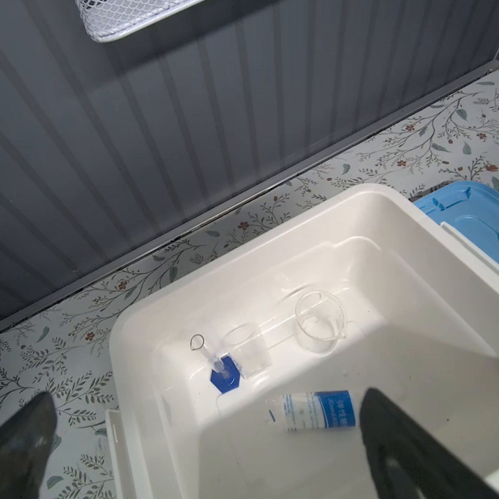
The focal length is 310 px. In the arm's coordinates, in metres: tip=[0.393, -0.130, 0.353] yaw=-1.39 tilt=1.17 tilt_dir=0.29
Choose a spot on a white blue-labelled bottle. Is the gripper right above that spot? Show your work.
White blue-labelled bottle: at (312, 411)
Spot straight below the gripper: (279, 475)
Gap right in the picture ≈ 0.048 m
Gap up in the picture ≈ 0.053 m
Picture right, in the arm's axes = (cos(yaw), sin(yaw)) = (cos(-1.39), sin(-1.39)) = (0.180, -0.984)
Picture up, in the arm's axes = (-sin(yaw), cos(yaw)) = (0.984, 0.180)
Move = gap right × picture right + gap up × picture up = 0.048 × (0.180, -0.984) + 0.053 × (0.984, 0.180) = (0.061, -0.038) m
Target = tip + move = (0.393, -0.130) + (0.061, -0.038) = (0.454, -0.168) m
Length of the move = √(0.061² + (-0.038)²) = 0.072 m
Lined up (within 0.02 m)? 0.072 ≥ 0.02, so no
